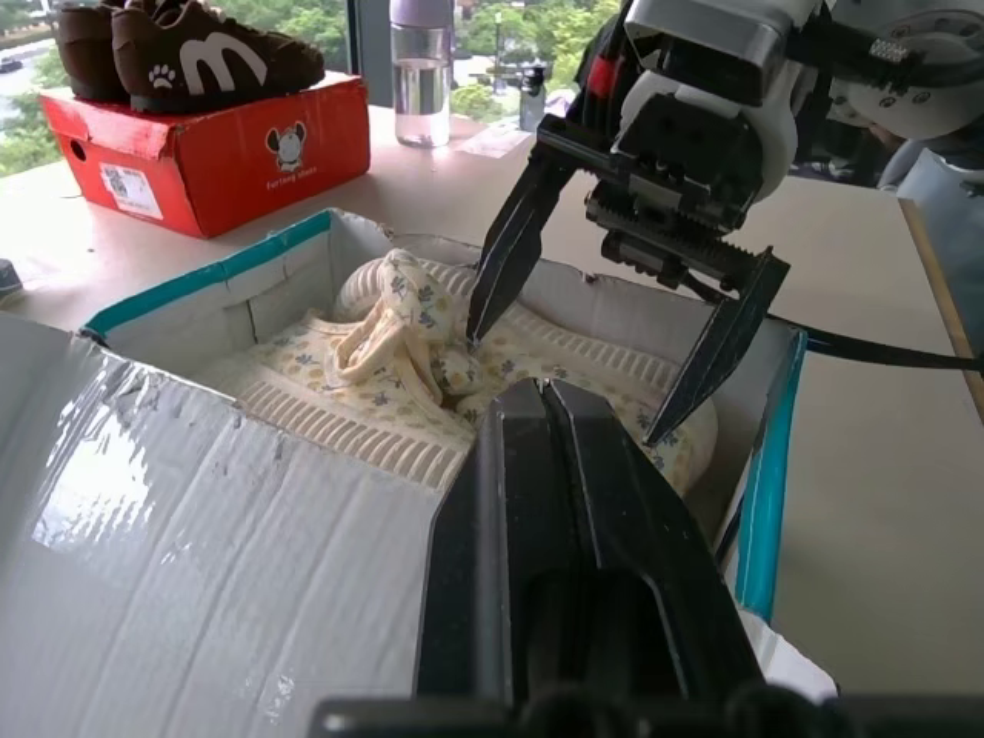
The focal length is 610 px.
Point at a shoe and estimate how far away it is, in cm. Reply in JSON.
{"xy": [186, 57], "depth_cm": 39.9}
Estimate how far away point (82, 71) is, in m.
0.424
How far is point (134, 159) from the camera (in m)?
0.423
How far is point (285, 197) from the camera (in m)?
0.489
